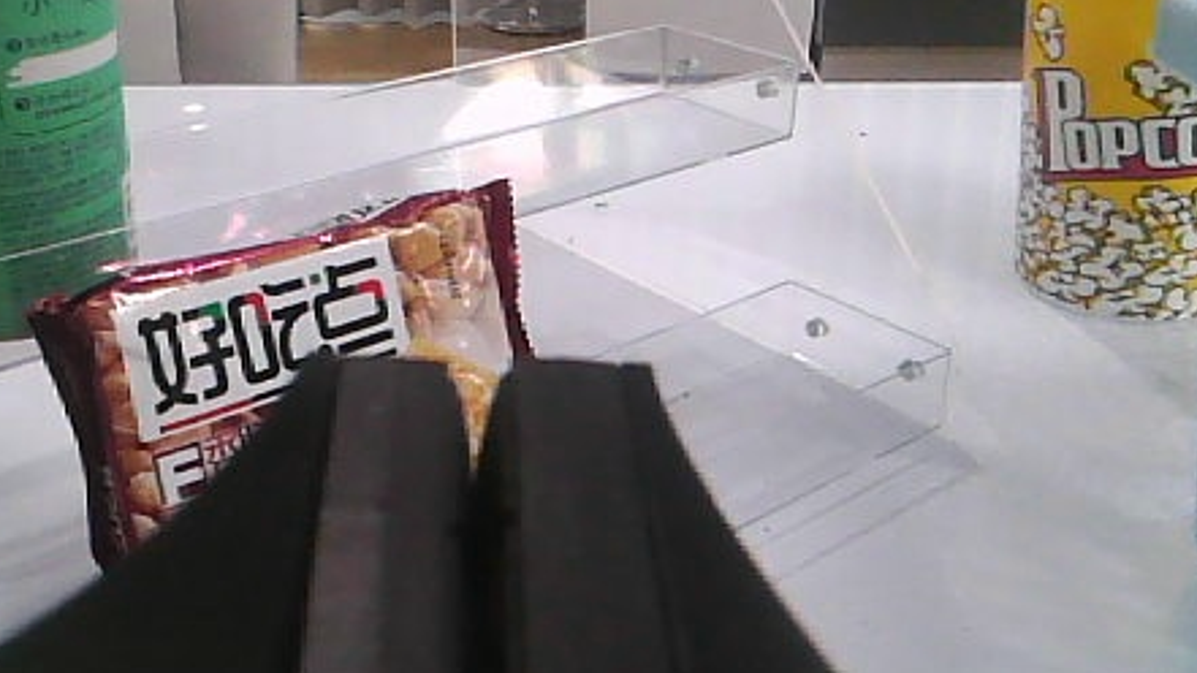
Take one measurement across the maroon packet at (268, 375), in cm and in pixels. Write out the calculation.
True span ≈ 13.2 cm
Edges: (75, 428), (518, 307)
Span in the image = √((518 − 75)² + (428 − 307)²) = 459 px
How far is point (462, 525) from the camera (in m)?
0.092
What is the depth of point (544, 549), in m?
0.085
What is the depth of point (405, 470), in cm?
9.7
